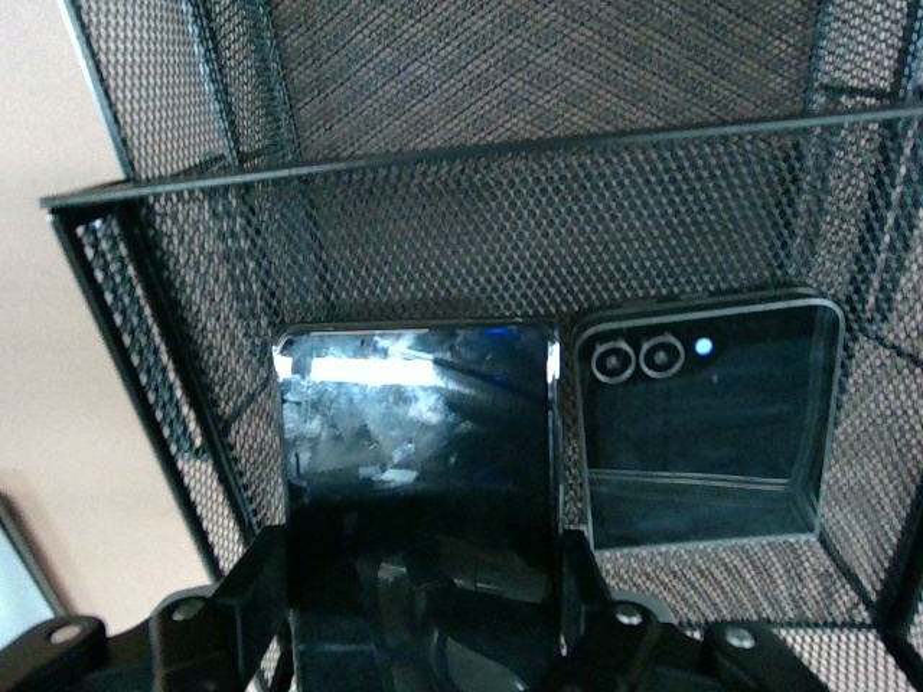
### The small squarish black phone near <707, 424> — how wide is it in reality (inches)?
The real width of the small squarish black phone near <707, 424> is roughly 2.7 in.

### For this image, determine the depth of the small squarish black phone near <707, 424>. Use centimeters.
The small squarish black phone near <707, 424> has a depth from the camera of 16.0 cm.

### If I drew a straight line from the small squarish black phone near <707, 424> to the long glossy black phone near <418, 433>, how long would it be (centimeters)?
A straight line from the small squarish black phone near <707, 424> to the long glossy black phone near <418, 433> would be 8.4 cm long.

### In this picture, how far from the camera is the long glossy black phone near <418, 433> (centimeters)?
The depth of the long glossy black phone near <418, 433> is 14.1 cm.

